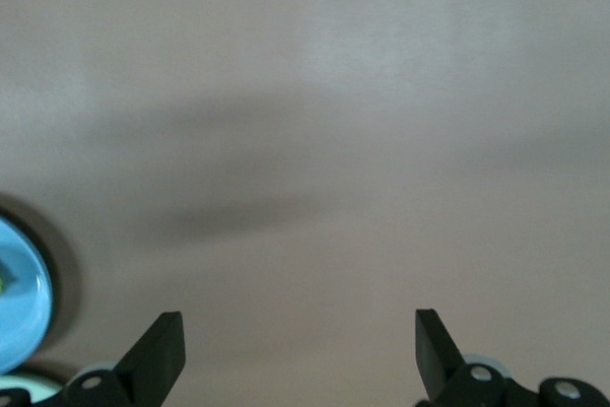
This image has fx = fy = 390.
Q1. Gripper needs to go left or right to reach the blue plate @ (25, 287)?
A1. Left

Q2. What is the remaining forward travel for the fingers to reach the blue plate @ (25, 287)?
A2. About 23.6 cm

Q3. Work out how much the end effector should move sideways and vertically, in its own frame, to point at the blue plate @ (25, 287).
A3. 30.2 cm to the left, 8.9 cm down

